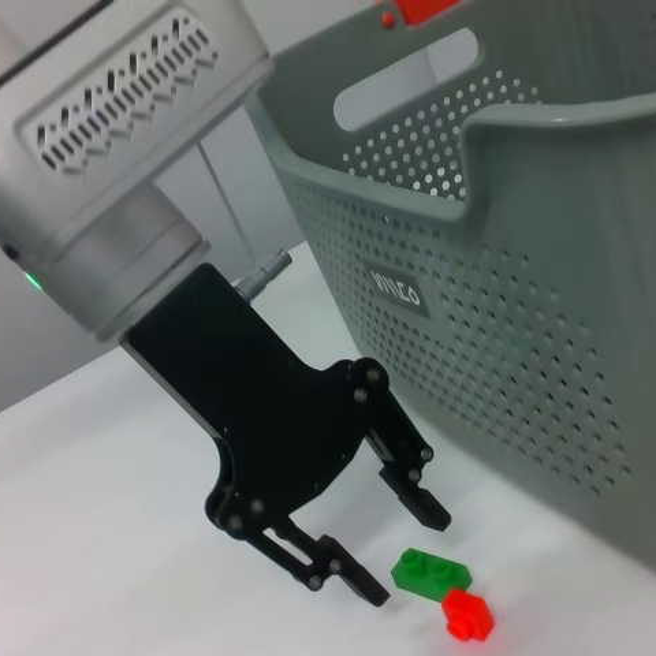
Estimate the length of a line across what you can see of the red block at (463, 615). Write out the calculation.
Actual size: about 1.8 cm
Edge pixels: (446, 615), (492, 615)
Size in pixels = 492 - 446 = 46 px
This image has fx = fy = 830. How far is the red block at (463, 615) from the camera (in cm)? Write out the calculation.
Depth = focal length * actual size / size in pixels = 830 * 1.8 / 46 = 32.5 cm
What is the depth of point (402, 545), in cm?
38.9
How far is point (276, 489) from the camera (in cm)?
30.4
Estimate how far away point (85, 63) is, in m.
0.241
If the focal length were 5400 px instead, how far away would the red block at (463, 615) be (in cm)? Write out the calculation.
Depth = focal length * actual size / size in pixels = 5400 * 1.8 / 46 = 211.3 cm
